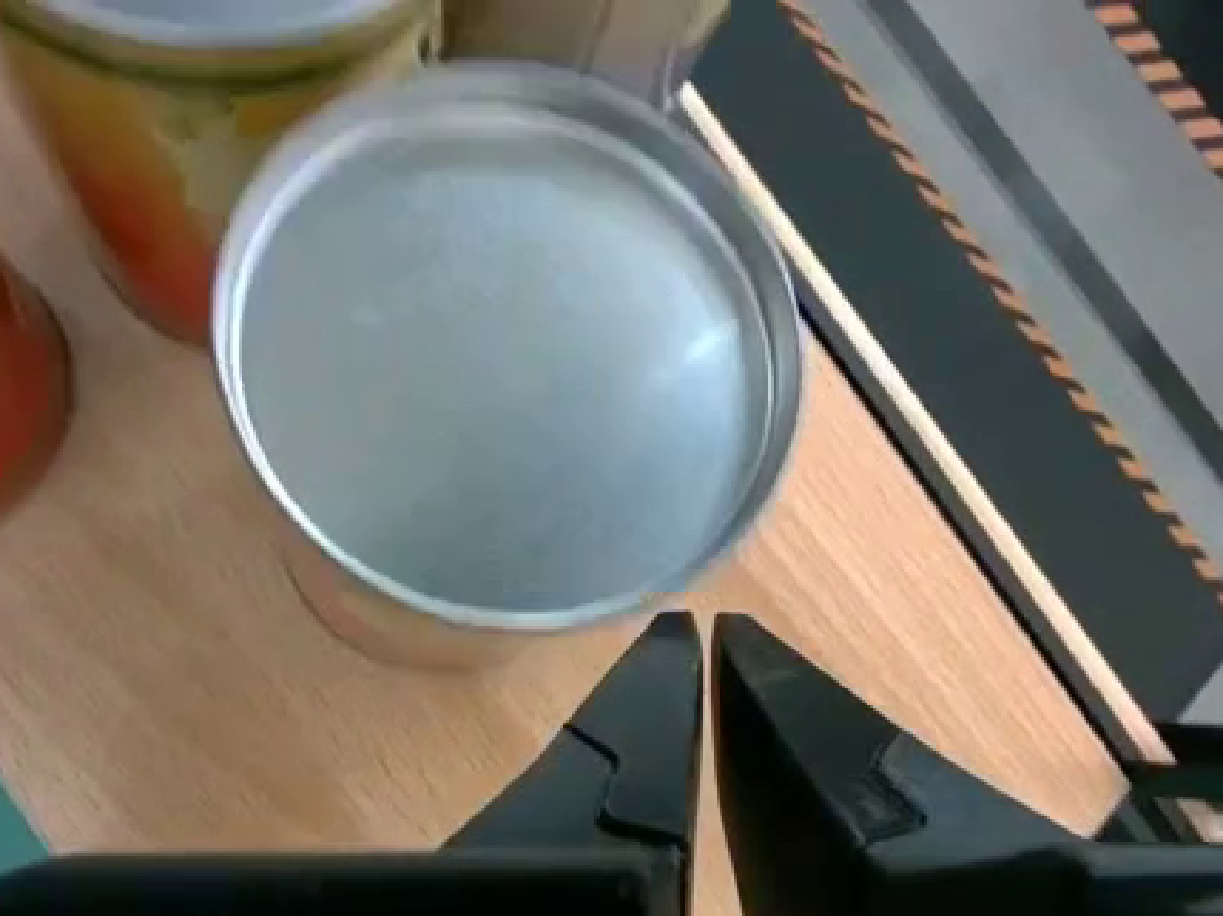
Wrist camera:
need width of the silver-topped can at <510, 357>
I need it in centimetres. No need to be exact. Just the number. 7
